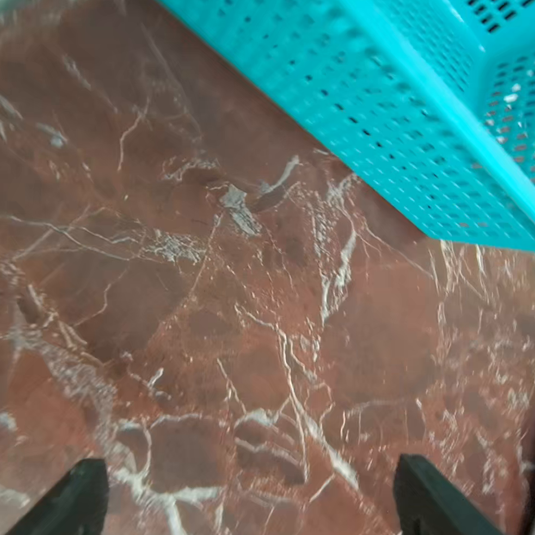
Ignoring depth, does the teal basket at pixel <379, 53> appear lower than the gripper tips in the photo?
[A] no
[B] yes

A

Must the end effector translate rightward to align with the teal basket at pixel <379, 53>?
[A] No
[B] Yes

B

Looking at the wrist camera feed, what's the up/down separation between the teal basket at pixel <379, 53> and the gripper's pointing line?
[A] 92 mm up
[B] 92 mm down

A

